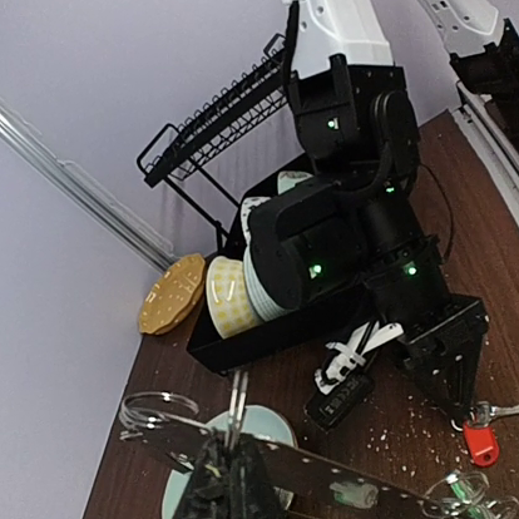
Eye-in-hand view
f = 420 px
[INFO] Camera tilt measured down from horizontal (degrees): 29
